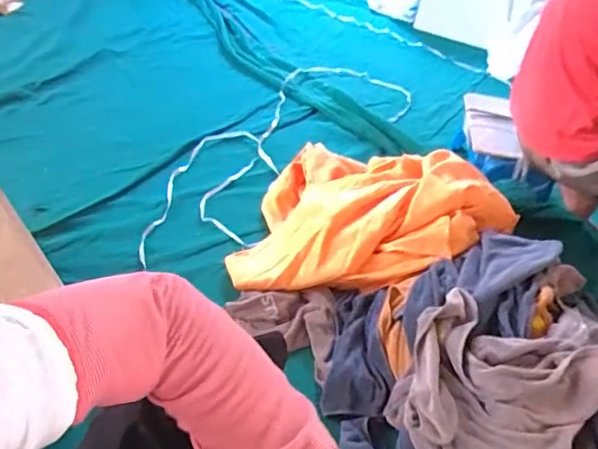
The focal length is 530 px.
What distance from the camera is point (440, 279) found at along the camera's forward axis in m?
0.939

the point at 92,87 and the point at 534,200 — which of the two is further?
the point at 92,87

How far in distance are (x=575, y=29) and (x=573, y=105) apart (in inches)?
5.90

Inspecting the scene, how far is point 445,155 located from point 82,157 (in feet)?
2.956

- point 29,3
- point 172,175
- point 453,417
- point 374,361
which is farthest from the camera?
point 29,3

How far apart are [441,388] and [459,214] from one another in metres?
0.390

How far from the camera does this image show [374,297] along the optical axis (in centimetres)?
100.1

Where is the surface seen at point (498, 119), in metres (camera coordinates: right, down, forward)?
(0.510, -0.268, 1.347)

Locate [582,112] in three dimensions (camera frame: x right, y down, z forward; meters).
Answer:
(0.573, -0.225, 1.068)

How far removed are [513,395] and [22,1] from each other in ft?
7.017

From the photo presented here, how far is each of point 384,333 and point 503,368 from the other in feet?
0.757

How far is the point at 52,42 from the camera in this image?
5.786 ft

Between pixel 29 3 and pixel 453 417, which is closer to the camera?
pixel 453 417

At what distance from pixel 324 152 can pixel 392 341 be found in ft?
1.764

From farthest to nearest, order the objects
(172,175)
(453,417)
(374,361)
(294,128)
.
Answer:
1. (294,128)
2. (172,175)
3. (374,361)
4. (453,417)

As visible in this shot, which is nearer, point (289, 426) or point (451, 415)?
point (289, 426)

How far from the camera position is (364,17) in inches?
86.05

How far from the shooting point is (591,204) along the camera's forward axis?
4.153ft

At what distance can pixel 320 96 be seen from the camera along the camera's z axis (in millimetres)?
1643

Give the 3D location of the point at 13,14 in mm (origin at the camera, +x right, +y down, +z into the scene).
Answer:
(-1024, -754, 1892)

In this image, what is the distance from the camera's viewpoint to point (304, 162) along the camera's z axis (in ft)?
4.205

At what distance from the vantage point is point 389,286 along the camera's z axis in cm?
100.6

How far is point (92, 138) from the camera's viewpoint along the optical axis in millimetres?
1439
